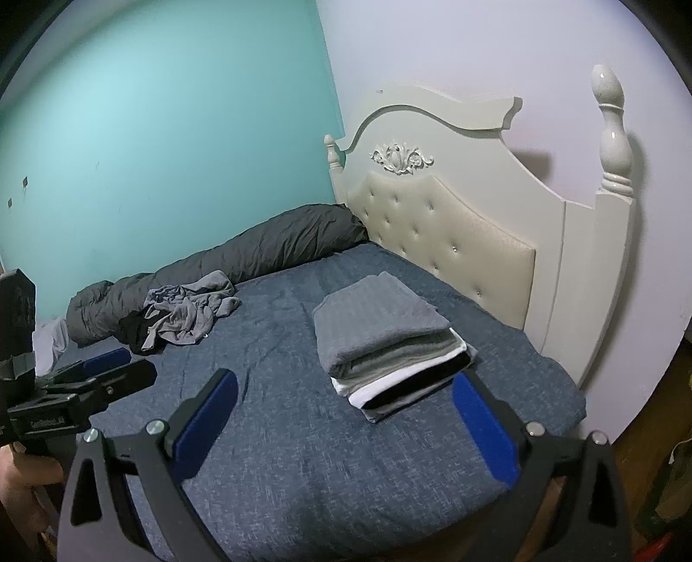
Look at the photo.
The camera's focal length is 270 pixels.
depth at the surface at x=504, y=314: 558 mm
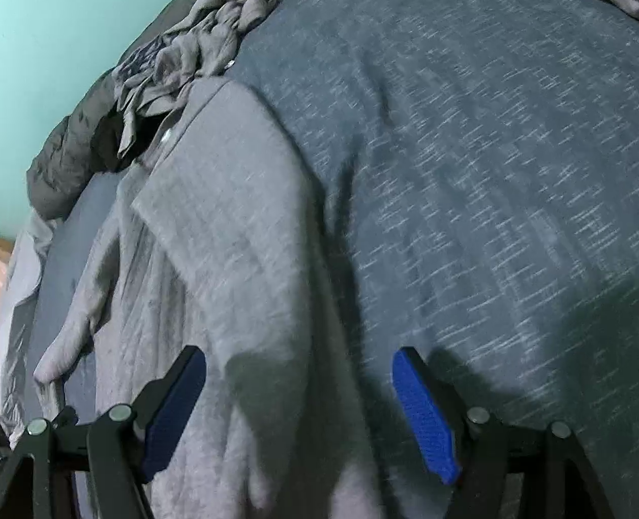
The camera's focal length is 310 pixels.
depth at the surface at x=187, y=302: 229 mm
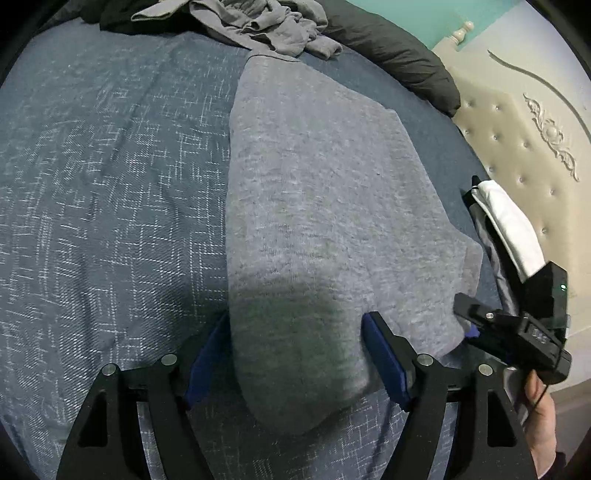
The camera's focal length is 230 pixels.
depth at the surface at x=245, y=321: 94 mm
